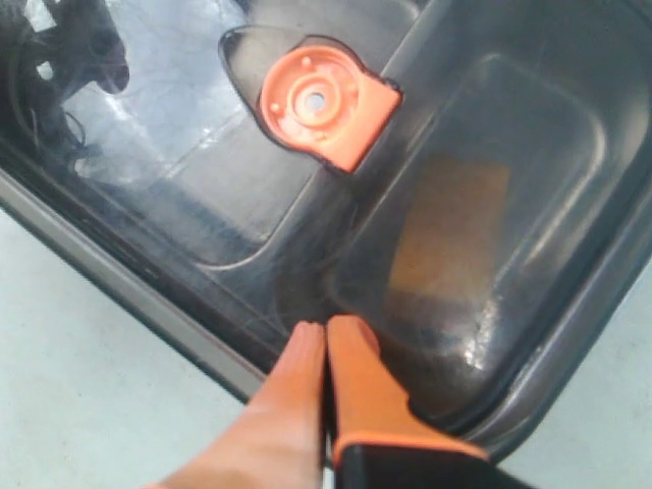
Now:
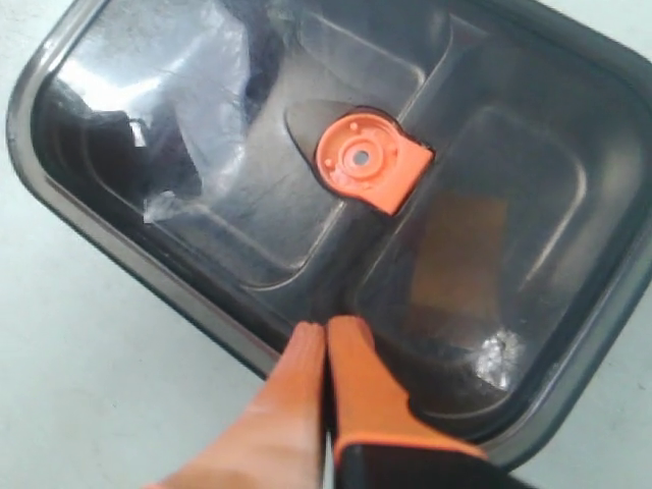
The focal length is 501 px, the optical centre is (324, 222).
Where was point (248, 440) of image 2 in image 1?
on the gripper
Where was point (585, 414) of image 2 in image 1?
[607, 400]
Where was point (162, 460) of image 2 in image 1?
[132, 452]
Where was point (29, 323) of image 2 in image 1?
out of view
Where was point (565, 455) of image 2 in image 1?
[583, 447]
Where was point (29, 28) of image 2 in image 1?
out of view
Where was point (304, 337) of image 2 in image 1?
on the gripper
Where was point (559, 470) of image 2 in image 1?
[576, 462]
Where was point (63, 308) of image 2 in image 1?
[18, 285]
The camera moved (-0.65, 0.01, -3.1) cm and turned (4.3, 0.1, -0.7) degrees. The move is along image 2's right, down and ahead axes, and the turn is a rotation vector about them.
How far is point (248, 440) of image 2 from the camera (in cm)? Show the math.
Same point in image 1: it moves with the camera, so can't triangulate
Depth ≈ 7.1 cm
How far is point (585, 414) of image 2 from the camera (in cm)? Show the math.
Same point in image 1: (607, 400)
Lens distortion: small
With the camera's turn undone = (607, 400) rotated by (-4.3, -0.1, 0.7) degrees = (612, 447)
Parallax in y = 447 − 414 = 33 px
Pixels from centre = 447 − 222 = 225 px
Depth = (focal length × move down − pixels from centre × move ahead) ÷ parallax = (501 × 0.01 − 225 × (-3.1)) ÷ 33 = (5.01 − (-697.5)) ÷ 33 = 702.51 ÷ 33 = 21.3 cm
